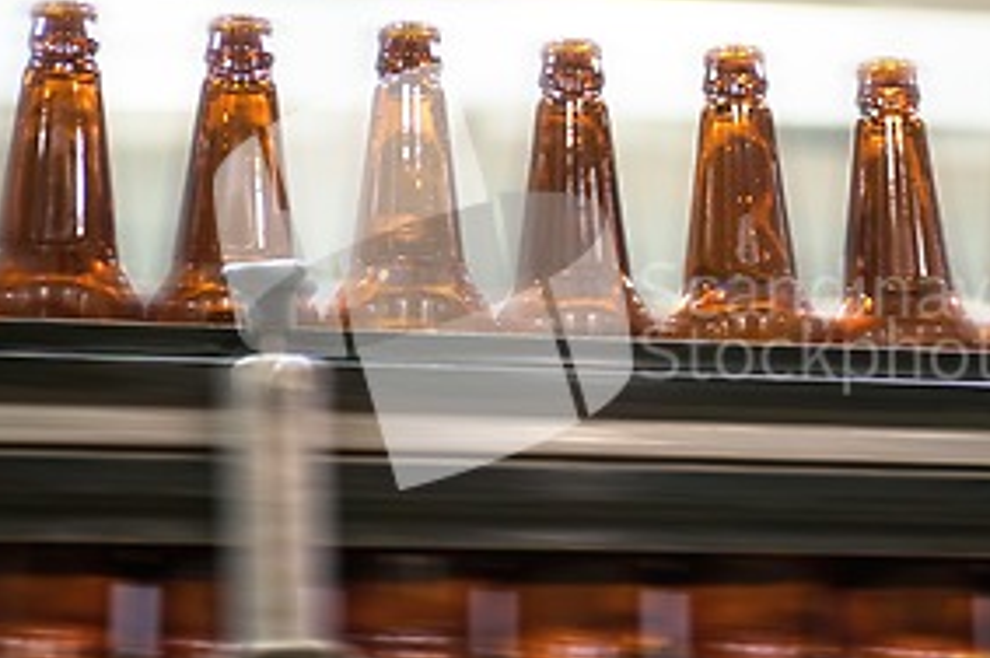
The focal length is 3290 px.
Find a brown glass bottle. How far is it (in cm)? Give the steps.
Pixel: (57, 187)
Edge pixels: (57, 316), (61, 1)
Size in pixels = √((61 − 57)² + (316 − 1)²) = 315 px
True size ≈ 11.2 cm
Depth = focal length × true size ÷ size in pixels = 3290 × 11.2 ÷ 315 = 117.0 cm
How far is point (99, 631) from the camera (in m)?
1.064
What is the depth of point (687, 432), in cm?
105.6
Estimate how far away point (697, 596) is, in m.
1.106
